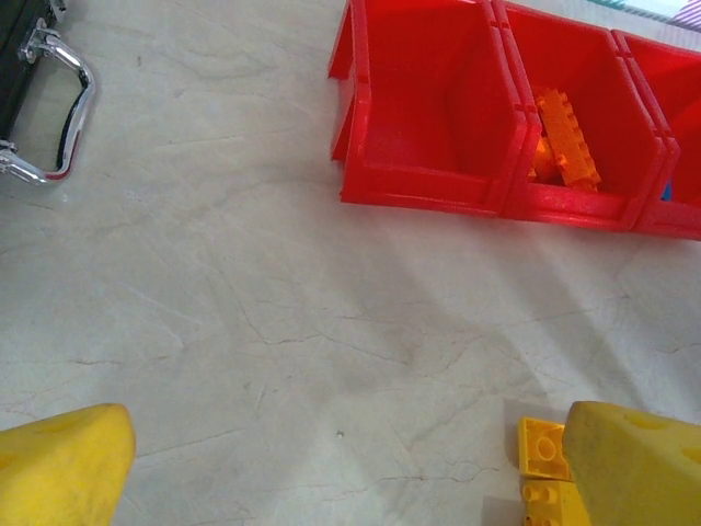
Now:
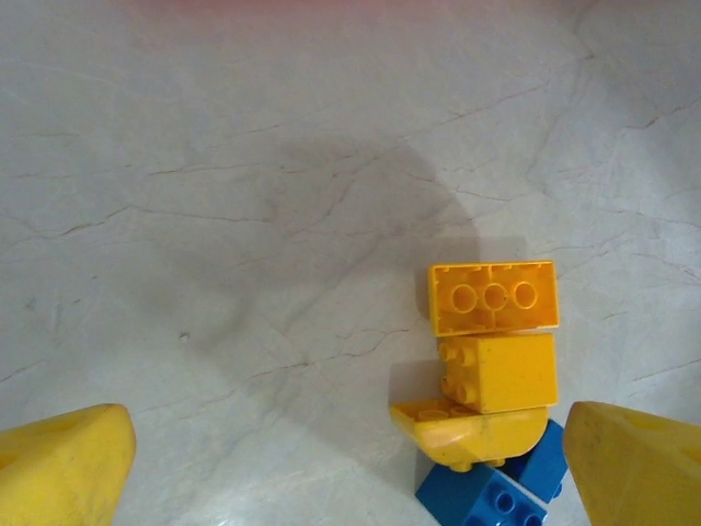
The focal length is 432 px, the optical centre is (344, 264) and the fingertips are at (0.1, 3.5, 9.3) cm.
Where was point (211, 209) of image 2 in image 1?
[371, 348]
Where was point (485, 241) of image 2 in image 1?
[556, 412]
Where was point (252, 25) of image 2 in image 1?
[410, 239]
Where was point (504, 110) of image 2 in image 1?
[568, 321]
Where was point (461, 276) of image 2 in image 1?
[544, 430]
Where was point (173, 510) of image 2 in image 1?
out of view
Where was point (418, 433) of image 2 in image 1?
out of view
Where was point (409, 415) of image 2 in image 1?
out of view
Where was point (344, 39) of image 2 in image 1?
[465, 258]
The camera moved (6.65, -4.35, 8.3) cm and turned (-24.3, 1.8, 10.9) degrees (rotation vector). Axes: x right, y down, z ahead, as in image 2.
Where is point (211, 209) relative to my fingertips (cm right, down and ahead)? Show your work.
Match in image 1: (371, 348)
Lens distortion: small
With the camera's turn undone = (371, 348) rotated by (24.3, -1.8, -10.9) degrees = (355, 158)
Disparity in x = 355 - 211 = 144 px
Pixels from centre = 355 - 344 = 11 px
Depth = (focal length · move right - pixels from centre · move ahead) / disparity = (432 · 6.65 - 11 · 8.3) / 144 = (2872.8 - 91.3) / 144 = 2781.5 / 144 = 19.3 cm
Right of the camera = (x - centre x) · depth / focal length = (211 - 344) · 19.3 / 432 = -5.9 cm
Down from the camera = (y - centre y) · depth / focal length = (209 - 264) · 19.3 / 432 = -2.5 cm
From the fingertips = (right, down, depth) - fingertips = (-5.9, -2.5, 19.3) - (0.1, 3.5, 9.3) = (-6.0, -6.0, 10.0) cm
Between the fingers? no
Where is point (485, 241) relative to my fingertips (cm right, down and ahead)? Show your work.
Match in image 1: (556, 412)
Lens distortion: small
With the camera's turn undone = (556, 412) rotated by (24.3, -1.8, -10.9) degrees = (539, 184)
Disparity in y = 184 - 241 = -57 px
Pixels from centre = 184 - 264 = -80 px
Depth = (focal length · move down - pixels from centre · move ahead) / disparity = (432 · (-4.35) - (-80) · 8.3) / (-57) = (-1879.2 - (-664)) / (-57) = -1215.2 / (-57) = 21.3 cm
Right of the camera = (x - centre x) · depth / focal length = (485 - 344) · 21.3 / 432 = 7.0 cm
Down from the camera = (y - centre y) · depth / focal length = (241 - 264) · 21.3 / 432 = -1.1 cm
From the fingertips = (right, down, depth) - fingertips = (7.0, -1.1, 21.3) - (0.1, 3.5, 9.3) = (6.9, -4.6, 12.0) cm
Between the fingers? no
